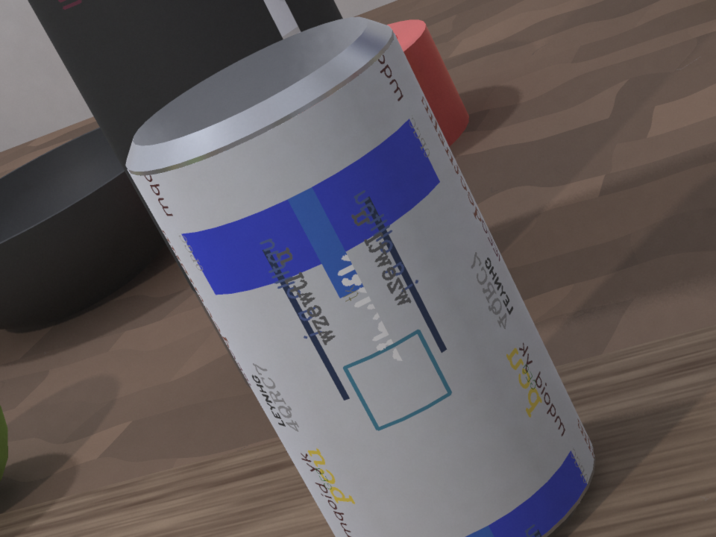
the can at (364,291) camera range: 0.299 meters
depth at the spot at pixel (13,326): 0.671 meters
the spot at pixel (188,219) depth from viewpoint: 0.300 meters
